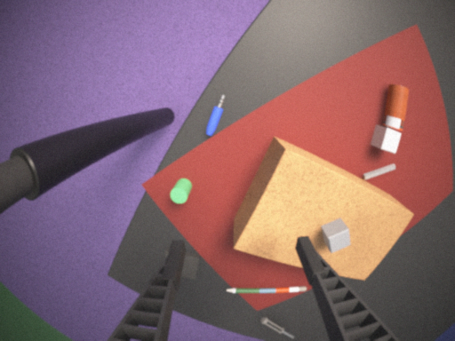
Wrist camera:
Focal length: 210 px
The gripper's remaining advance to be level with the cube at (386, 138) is 8 cm.
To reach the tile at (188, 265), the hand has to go left.
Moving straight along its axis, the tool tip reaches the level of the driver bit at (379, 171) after 9 cm.
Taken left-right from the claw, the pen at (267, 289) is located 5 cm to the right.
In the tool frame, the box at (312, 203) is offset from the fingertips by 7 cm to the right, 0 cm up and 5 cm forward.
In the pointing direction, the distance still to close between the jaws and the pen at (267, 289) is 9 cm.
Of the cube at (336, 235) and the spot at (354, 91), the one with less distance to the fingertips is the cube at (336, 235).
